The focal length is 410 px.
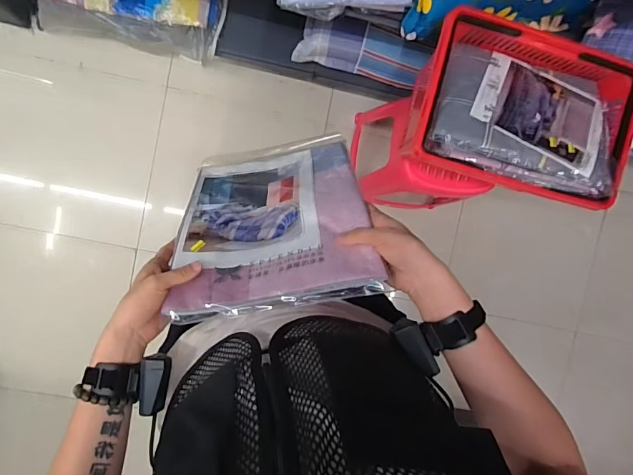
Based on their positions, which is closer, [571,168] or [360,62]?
[571,168]

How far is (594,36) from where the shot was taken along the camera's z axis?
1.073 m

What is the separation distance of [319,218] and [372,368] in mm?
211

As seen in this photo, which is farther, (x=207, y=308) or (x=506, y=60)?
(x=506, y=60)

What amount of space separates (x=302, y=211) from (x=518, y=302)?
5.456ft

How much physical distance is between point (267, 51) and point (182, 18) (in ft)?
0.933

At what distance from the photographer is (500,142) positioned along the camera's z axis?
0.916m

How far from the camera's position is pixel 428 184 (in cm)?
118.4

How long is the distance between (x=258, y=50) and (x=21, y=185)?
3.322 ft

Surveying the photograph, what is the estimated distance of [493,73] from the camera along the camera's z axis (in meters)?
0.940

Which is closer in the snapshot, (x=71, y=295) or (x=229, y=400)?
(x=229, y=400)

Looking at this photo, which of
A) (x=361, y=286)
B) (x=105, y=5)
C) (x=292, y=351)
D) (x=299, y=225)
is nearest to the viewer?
(x=292, y=351)

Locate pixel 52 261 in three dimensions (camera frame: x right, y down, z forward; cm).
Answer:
(-102.1, 9.3, 148.6)

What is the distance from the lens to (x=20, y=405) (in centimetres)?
145.8

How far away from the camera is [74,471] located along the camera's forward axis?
426 mm

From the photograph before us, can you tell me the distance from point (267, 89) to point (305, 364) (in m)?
1.304

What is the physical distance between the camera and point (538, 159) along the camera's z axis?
0.912 m

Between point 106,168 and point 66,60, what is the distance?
0.412 metres

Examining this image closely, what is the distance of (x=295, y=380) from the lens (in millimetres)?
384

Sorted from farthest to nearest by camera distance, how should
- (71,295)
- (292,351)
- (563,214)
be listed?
(563,214)
(71,295)
(292,351)

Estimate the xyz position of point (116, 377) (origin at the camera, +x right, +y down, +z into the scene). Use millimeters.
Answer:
(-237, 166, 463)

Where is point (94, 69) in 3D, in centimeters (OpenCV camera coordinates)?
(-79.6, -60.5, 139.2)

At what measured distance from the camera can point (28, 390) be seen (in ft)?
4.819
